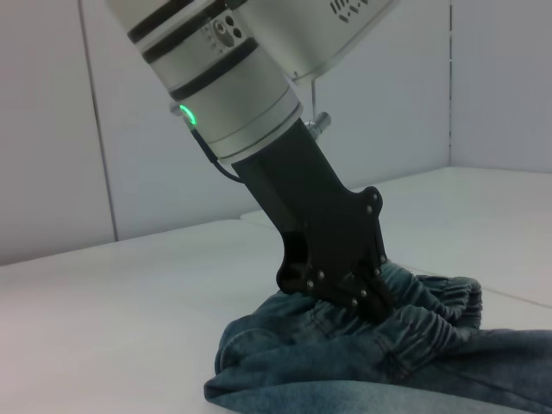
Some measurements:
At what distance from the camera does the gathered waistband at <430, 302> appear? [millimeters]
383 millimeters.
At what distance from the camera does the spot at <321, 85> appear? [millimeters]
937 millimeters.
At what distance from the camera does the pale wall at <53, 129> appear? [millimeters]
708 millimeters.
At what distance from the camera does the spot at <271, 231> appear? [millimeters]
782 millimeters.
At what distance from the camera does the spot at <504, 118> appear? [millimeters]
1098 millimeters.
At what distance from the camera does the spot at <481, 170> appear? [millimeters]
1160 millimeters.
